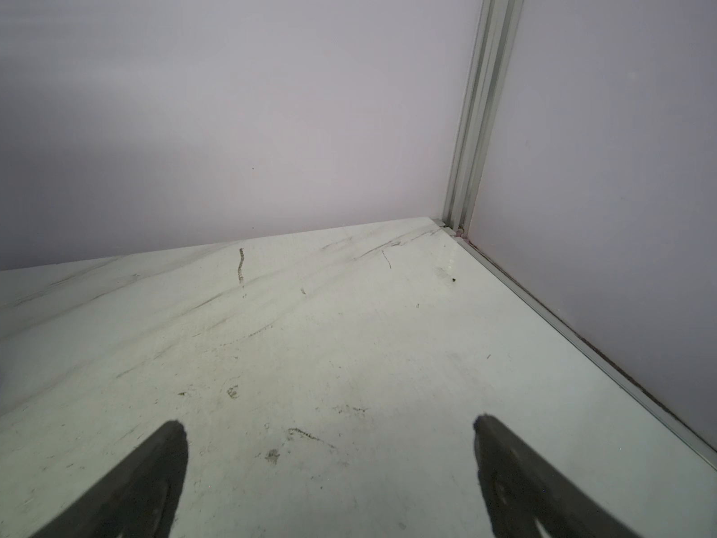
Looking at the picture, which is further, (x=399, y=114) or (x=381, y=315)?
(x=399, y=114)

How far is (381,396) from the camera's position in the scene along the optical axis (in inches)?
8.90

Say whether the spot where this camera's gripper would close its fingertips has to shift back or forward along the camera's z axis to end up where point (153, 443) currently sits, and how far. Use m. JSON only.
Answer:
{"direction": "back", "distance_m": 0.018}

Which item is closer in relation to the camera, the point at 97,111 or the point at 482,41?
the point at 97,111

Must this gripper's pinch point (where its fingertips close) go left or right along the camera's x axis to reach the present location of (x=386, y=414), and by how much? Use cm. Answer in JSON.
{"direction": "right", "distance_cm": 3.0}

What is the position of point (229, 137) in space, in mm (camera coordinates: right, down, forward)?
(-157, -149, 345)

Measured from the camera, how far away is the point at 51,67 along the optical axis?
0.854 feet

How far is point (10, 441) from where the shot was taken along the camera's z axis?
176mm

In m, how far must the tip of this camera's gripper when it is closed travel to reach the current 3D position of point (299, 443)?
0.12

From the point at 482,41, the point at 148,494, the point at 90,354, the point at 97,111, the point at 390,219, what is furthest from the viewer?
the point at 390,219

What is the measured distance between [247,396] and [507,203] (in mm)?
383

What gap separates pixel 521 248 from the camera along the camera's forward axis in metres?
0.41

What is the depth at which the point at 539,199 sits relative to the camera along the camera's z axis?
375mm

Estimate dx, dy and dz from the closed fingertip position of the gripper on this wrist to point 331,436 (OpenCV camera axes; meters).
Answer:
(-0.007, 0.055, 0.105)

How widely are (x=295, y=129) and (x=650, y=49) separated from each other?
0.33m

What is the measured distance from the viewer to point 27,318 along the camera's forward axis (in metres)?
0.26

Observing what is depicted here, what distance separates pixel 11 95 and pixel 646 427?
596 millimetres

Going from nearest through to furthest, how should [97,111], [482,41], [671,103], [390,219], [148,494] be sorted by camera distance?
[148,494] → [671,103] → [97,111] → [482,41] → [390,219]

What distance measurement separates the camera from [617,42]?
281mm

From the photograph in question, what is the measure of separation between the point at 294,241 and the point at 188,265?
132 millimetres

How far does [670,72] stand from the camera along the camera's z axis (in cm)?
25.4

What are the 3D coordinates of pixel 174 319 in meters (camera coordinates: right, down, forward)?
(-0.176, 0.045, 0.270)

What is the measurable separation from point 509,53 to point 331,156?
239 mm

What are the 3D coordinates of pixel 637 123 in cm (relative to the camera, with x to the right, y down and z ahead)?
(23.3, -11.5, 27.8)

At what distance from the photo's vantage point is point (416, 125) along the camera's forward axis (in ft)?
1.37

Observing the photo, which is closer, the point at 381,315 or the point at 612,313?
the point at 381,315

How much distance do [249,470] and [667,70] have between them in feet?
1.32
